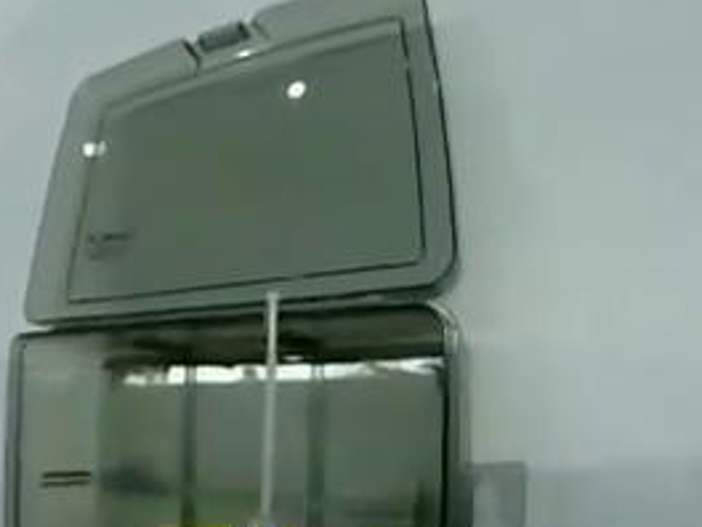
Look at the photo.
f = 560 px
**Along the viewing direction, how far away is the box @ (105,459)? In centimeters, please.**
20.9 centimeters

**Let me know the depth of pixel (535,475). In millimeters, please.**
156 millimeters

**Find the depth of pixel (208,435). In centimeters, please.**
19.6 centimeters

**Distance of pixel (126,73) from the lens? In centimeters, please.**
22.1 centimeters

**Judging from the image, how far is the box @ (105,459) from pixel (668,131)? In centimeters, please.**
24.9 centimeters

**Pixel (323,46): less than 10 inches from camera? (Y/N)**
Y

